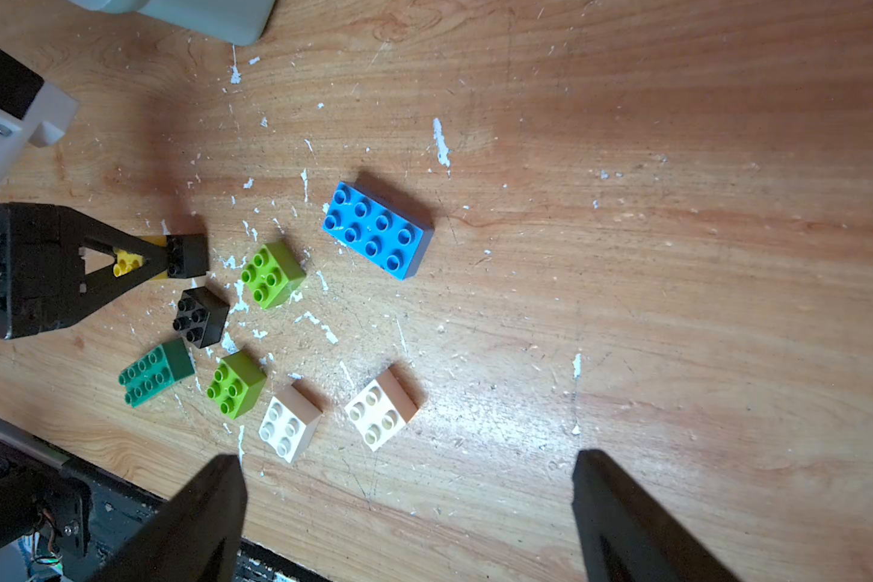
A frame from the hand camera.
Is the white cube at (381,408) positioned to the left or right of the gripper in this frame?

left

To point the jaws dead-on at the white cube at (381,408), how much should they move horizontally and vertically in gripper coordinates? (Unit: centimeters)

left: 1.8 cm and down: 10.9 cm

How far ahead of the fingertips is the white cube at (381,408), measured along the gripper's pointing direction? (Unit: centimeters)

11.9 cm

